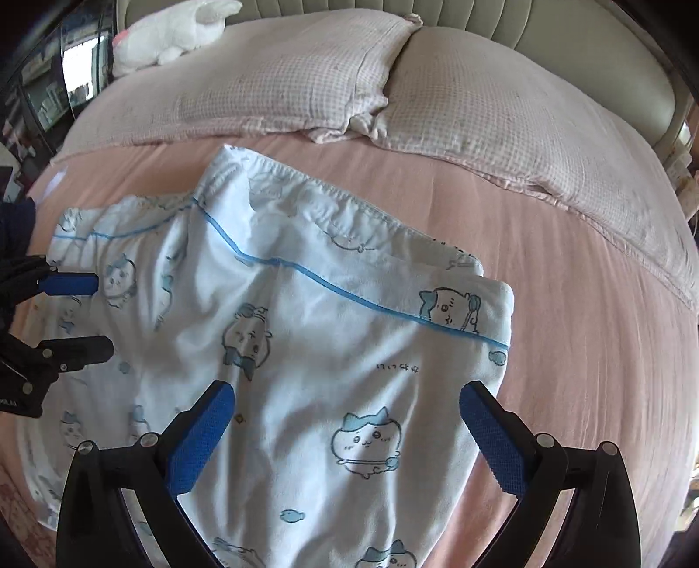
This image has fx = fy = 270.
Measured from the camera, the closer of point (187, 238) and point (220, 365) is point (220, 365).
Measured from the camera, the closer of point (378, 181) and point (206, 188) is point (206, 188).
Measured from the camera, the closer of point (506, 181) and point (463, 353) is point (463, 353).
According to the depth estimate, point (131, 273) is 14.4 cm from the camera.
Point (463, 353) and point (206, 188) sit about 18.1 cm from each other.
